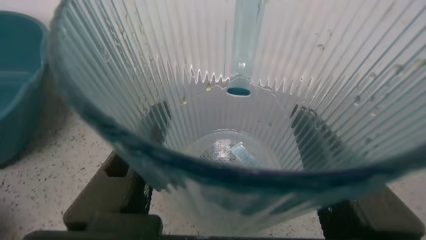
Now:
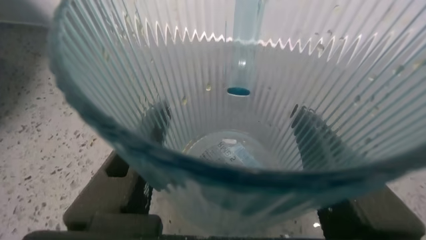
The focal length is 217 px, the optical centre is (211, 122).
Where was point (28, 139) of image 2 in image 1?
[78, 145]
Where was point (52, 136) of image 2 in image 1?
[94, 143]
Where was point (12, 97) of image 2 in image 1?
[62, 117]
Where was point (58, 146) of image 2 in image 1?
[98, 149]
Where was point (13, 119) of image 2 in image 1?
[66, 132]
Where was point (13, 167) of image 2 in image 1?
[72, 162]
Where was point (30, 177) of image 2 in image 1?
[84, 168]
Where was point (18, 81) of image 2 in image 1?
[64, 106]
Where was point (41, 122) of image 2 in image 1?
[85, 134]
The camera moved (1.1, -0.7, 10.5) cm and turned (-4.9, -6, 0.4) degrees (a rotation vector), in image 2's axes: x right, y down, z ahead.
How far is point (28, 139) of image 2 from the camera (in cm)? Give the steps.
Same point in image 1: (78, 145)
Lens distortion: small
With the camera's turn undone = (78, 145) rotated by (4.9, 6, -0.4) degrees = (108, 126)
Shift in x = 108 − 28 = 80 px
Pixels from centre = 108 − 211 = -103 px
Depth = (focal length × move right − pixels from centre × move ahead) ÷ shift = (217 × 1.1 − (-103) × 10.5) ÷ 80 = (238.7 − (-1081.5)) ÷ 80 = 1320.2 ÷ 80 = 16.5 cm
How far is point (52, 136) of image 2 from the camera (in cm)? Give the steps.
Same point in image 1: (94, 143)
Lens distortion: small
With the camera's turn undone = (94, 143) rotated by (4.9, 6, -0.4) degrees = (122, 124)
Shift in x = 122 − 52 = 70 px
Pixels from centre = 122 − 211 = -89 px
Depth = (focal length × move right − pixels from centre × move ahead) ÷ shift = (217 × 1.1 − (-89) × 10.5) ÷ 70 = (238.7 − (-934.5)) ÷ 70 = 1173.2 ÷ 70 = 16.8 cm
